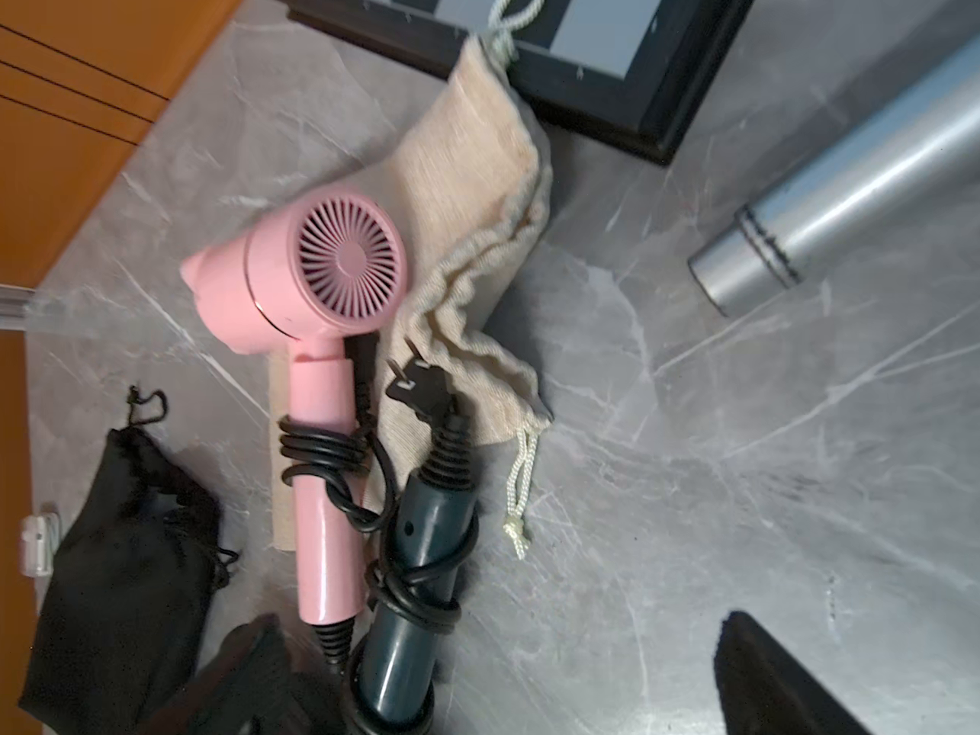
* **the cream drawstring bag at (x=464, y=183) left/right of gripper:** left
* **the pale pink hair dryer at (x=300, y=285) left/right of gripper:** left
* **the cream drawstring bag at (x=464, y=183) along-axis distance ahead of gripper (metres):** 0.186
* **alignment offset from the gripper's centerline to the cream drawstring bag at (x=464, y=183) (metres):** left 0.020 / up 0.045
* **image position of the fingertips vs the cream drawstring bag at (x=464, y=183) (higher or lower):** lower
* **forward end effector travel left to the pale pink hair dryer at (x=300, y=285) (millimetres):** 151
